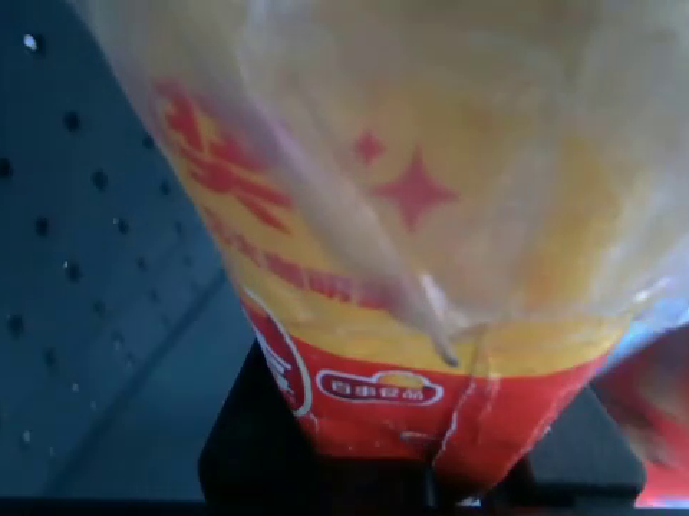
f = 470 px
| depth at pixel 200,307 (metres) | 0.260 |
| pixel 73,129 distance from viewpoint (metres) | 0.142 |
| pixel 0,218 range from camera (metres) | 0.131 |
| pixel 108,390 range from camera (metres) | 0.212 |
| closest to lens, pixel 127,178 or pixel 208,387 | pixel 127,178 |
